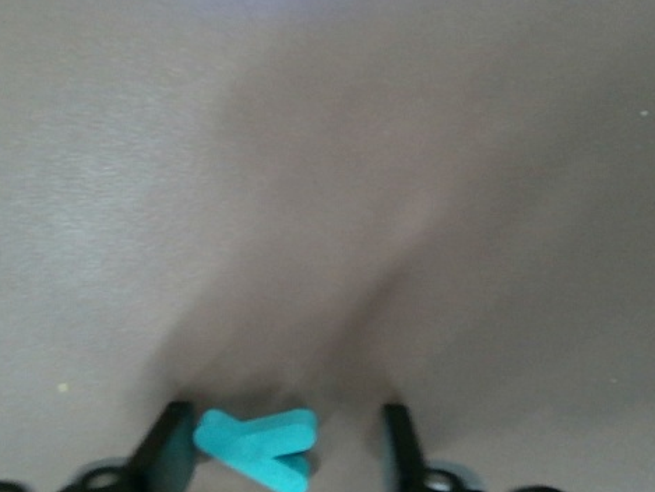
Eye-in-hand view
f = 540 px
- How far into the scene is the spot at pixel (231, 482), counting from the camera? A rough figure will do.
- about 16 cm
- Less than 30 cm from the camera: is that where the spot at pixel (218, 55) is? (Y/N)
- Y
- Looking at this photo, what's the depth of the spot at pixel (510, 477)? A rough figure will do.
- about 16 cm
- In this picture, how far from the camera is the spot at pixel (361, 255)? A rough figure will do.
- about 14 cm
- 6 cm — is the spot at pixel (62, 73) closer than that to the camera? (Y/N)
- N
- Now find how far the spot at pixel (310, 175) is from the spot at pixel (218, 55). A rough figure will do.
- about 4 cm
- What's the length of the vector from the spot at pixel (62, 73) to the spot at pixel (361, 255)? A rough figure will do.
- about 9 cm
